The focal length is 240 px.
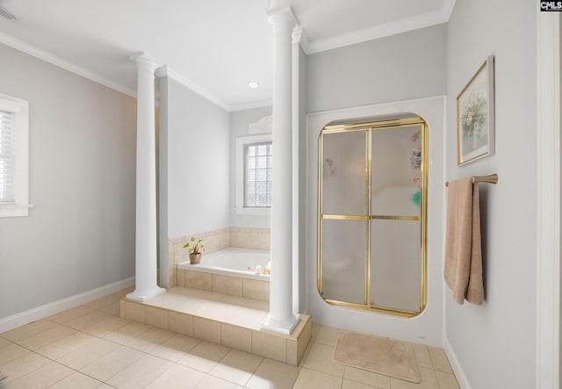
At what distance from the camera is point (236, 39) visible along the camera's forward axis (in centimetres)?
227

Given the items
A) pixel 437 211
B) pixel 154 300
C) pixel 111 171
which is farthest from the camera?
pixel 111 171

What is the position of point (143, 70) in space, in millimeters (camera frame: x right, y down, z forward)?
(-1478, -1331, 2545)

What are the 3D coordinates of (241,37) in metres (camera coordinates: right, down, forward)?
(-0.38, -1.48, 2.23)

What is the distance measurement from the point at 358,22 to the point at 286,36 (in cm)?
68

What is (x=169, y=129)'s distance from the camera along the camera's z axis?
9.21 feet

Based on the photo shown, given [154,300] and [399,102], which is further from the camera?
[154,300]

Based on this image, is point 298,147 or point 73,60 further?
point 73,60

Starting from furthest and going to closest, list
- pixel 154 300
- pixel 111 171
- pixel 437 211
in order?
pixel 111 171, pixel 154 300, pixel 437 211

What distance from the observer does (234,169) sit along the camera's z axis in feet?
12.9

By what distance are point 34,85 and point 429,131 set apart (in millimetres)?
3782

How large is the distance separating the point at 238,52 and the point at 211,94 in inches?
44.9

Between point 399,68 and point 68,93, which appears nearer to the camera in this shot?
point 399,68

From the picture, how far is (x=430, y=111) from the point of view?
200cm

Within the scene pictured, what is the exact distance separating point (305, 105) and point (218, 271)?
204 centimetres

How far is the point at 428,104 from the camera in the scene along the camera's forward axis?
2004mm

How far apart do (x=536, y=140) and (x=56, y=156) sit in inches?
147

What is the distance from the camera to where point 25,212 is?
228cm

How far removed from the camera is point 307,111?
2.37 meters

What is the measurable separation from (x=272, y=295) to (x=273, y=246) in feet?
1.33

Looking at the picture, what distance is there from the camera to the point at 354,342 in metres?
2.02

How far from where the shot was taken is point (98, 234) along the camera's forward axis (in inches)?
116

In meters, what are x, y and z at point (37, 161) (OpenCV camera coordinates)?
(-2.46, -0.34, 2.38)
